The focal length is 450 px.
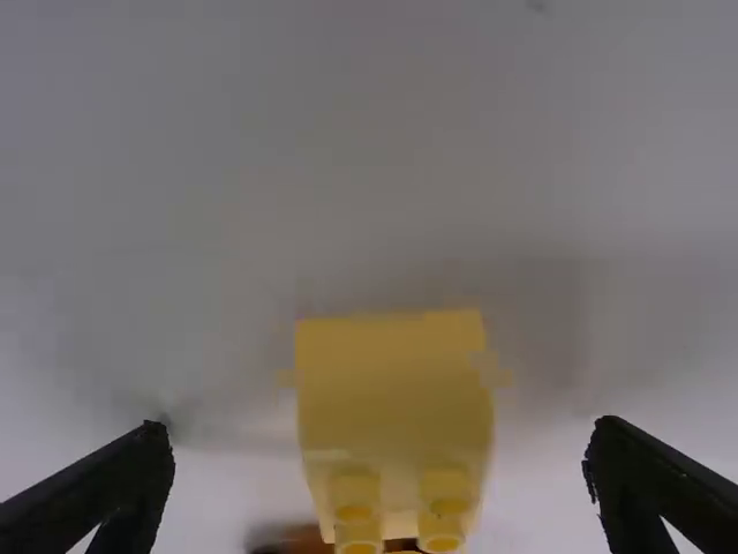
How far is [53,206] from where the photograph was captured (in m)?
0.065

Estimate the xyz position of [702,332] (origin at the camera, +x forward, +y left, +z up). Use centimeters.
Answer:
(9.0, -6.5, -1.0)

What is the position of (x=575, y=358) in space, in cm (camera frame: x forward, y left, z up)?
(9.3, -4.1, -1.6)

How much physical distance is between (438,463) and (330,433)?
19mm

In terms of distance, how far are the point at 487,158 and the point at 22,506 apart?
0.263 ft

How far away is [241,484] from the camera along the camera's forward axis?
11.8 centimetres

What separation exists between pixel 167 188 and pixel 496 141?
4.7cm

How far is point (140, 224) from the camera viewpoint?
0.068m

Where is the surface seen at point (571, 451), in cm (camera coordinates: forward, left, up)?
(11.6, -5.0, -4.4)

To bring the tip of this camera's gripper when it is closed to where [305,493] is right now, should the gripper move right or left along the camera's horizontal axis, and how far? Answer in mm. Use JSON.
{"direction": "left", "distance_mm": 21}

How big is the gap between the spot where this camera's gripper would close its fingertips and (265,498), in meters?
0.049

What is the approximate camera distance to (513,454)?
0.379 ft

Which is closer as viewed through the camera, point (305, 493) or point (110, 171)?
point (110, 171)

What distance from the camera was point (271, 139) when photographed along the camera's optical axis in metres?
0.061

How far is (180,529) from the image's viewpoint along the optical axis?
13.3cm

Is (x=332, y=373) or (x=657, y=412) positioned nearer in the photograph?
(x=332, y=373)

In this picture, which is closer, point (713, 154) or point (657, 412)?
point (713, 154)

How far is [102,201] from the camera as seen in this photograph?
65mm

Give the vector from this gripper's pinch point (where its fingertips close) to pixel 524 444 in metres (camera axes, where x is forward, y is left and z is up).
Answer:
(0.018, -0.036, -0.007)

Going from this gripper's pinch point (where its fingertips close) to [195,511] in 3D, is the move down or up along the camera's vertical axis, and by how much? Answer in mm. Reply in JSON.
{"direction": "down", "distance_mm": 31}

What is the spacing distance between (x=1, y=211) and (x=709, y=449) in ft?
0.536

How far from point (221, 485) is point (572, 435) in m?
0.091

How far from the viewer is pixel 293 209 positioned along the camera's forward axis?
0.067 metres

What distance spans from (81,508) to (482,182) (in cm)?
7.8

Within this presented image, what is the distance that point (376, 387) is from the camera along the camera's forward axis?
2.95 inches
